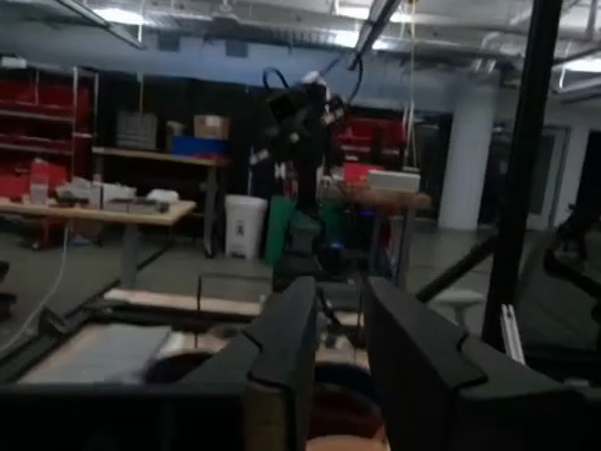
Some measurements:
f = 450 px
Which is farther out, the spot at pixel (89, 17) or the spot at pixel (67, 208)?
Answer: The spot at pixel (89, 17)
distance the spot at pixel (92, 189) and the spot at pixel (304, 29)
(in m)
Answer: Approximately 3.35 meters
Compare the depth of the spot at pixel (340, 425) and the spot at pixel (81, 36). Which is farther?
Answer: The spot at pixel (81, 36)
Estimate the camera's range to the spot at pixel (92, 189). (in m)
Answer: Approximately 2.77 meters
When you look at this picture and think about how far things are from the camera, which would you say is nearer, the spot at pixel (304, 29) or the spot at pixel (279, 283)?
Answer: The spot at pixel (279, 283)
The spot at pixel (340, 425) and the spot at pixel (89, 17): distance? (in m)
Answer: Approximately 6.02 meters
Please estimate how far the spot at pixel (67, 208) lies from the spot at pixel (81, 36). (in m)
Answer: Approximately 3.93 meters
